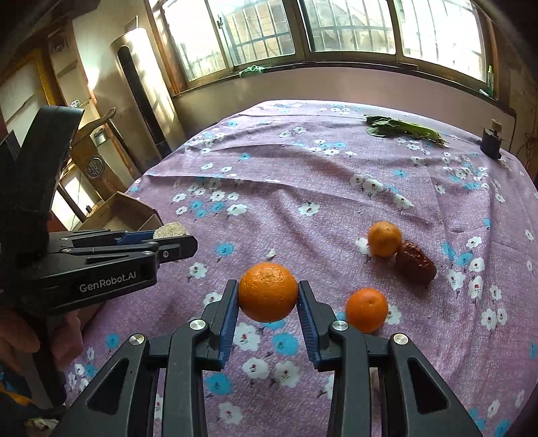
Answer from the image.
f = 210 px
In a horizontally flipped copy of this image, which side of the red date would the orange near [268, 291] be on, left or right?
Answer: right
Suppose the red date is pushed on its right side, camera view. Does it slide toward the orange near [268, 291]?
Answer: yes
